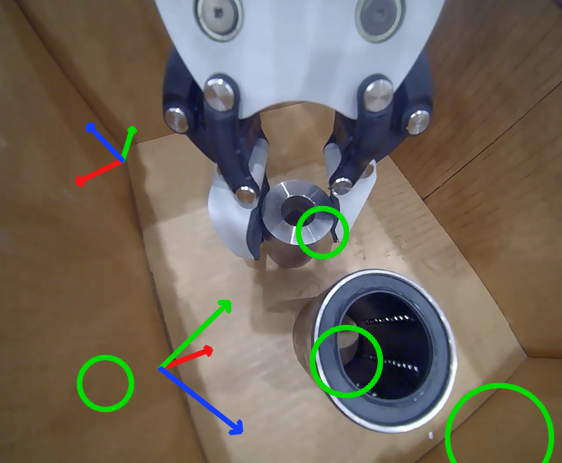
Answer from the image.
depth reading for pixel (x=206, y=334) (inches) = 4.9
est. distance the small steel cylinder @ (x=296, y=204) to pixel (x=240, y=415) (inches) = 4.7
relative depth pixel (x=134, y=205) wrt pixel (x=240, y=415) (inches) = 1.6
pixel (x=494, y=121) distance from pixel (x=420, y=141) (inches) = 2.0
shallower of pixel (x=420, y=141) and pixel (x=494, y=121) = pixel (x=494, y=121)
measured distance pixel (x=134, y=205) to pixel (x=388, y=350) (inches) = 7.4
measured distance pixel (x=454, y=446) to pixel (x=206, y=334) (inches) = 6.1
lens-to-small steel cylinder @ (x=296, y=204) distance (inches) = 4.1
